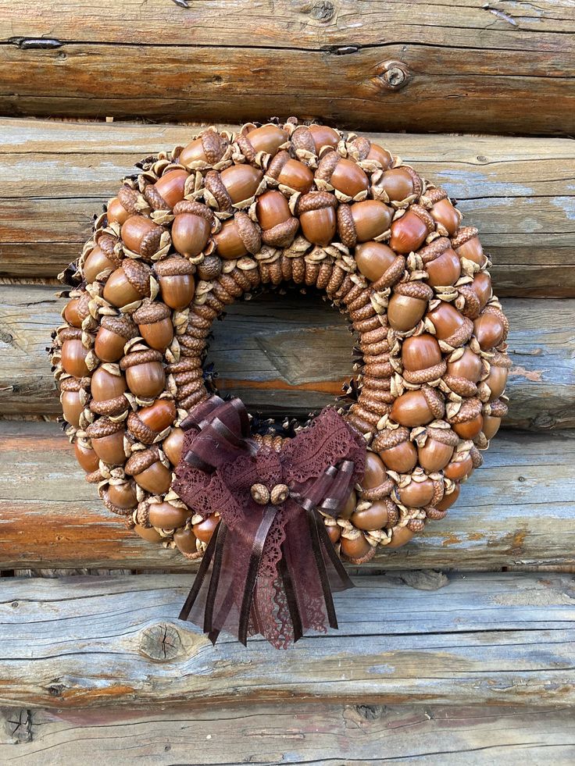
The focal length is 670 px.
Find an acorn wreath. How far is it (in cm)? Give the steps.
Position in the image: (216, 442)
Endpoints: (262, 633), (294, 118)
Size in pixels = √((294 - 262)² + (633 - 118)²) = 516 px
Physical size ≈ 29.6 cm
Depth = focal length · physical size / size in pixels = 670 · 29.6 / 516 = 38.4 cm
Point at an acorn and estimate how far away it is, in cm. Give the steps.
Position in the image: (191, 227)
Endpoints: (188, 257), (194, 201)
Size in pixels = √((194 - 188)² + (257 - 201)²) = 56 px
Physical size ≈ 3.1 cm
Depth = focal length · physical size / size in pixels = 670 · 3.1 / 56 = 37.1 cm
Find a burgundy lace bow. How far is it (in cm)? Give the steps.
Position in the image: (267, 537)
Endpoints: (237, 399), (274, 645)
Size in pixels = √((274 - 237)² + (645 - 399)²) = 249 px
Physical size ≈ 14.0 cm
Depth = focal length · physical size / size in pixels = 670 · 14.0 / 249 = 37.7 cm
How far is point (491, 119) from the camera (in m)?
0.473
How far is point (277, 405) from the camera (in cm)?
46.9
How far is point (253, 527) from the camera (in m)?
0.367
